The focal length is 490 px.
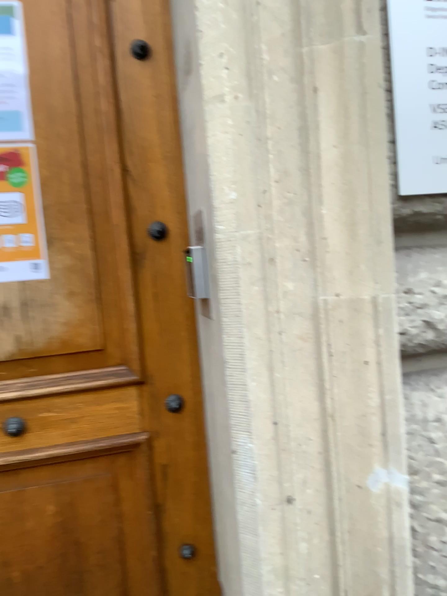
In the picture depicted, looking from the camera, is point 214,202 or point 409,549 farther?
point 409,549

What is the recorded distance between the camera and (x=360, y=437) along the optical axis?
81 centimetres

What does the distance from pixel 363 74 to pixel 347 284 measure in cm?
33

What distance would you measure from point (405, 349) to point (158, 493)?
0.66m

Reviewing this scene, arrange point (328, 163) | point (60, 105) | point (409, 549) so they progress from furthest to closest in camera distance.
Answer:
1. point (60, 105)
2. point (409, 549)
3. point (328, 163)

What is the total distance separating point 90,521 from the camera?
115cm

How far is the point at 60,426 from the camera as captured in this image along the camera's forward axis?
1115 mm

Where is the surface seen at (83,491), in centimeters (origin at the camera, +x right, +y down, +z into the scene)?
(-32, 47, 115)

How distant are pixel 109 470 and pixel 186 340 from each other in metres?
0.36

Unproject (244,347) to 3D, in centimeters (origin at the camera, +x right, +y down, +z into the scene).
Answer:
(4, 9, 81)

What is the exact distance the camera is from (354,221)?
78 centimetres

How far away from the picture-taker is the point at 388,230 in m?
0.81

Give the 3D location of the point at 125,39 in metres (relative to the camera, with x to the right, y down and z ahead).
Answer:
(-0.22, -0.56, 1.10)

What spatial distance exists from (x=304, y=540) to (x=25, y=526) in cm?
67

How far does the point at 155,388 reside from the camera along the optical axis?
116cm

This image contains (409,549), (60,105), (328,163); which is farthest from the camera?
(60,105)

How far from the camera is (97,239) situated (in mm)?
1129

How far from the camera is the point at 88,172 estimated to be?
1.12 meters

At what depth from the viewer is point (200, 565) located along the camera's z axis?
1180 mm

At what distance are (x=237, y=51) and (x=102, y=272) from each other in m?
0.57

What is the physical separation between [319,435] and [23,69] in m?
0.98

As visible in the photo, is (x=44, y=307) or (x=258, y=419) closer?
(x=258, y=419)
